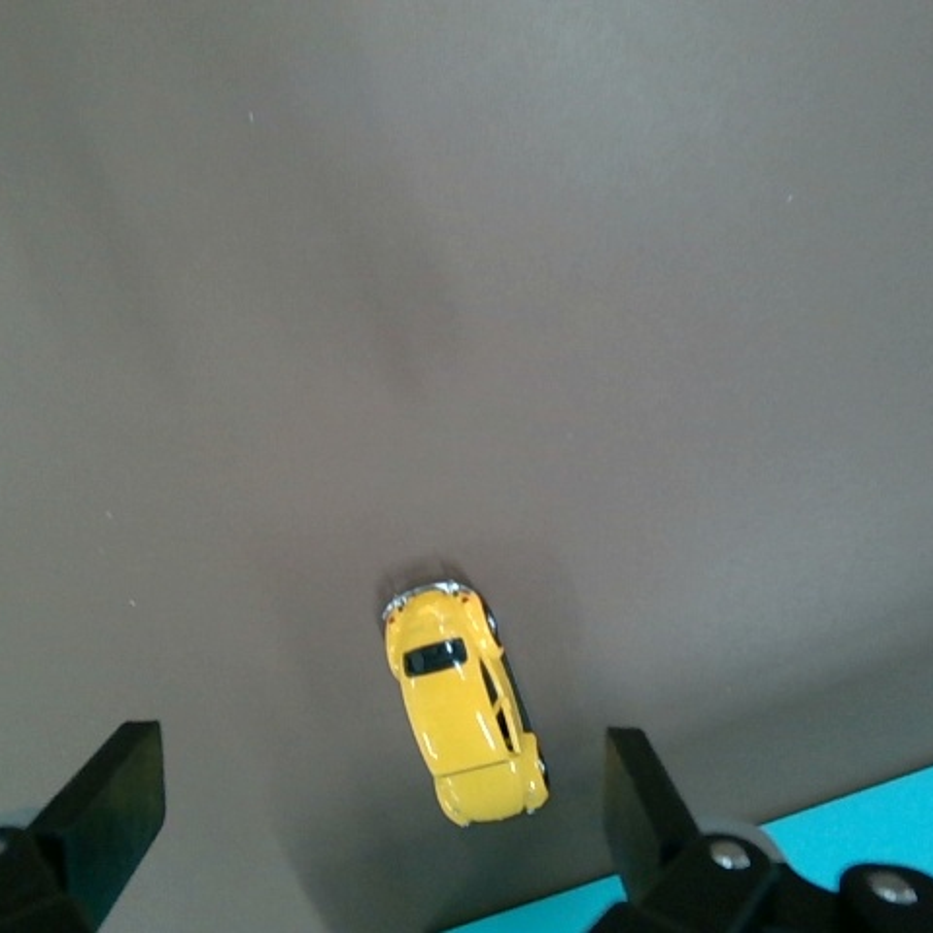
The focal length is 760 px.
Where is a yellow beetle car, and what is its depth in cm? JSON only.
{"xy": [477, 739], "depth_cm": 30.1}
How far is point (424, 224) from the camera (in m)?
0.296
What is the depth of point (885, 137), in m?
0.269
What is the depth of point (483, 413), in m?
0.307
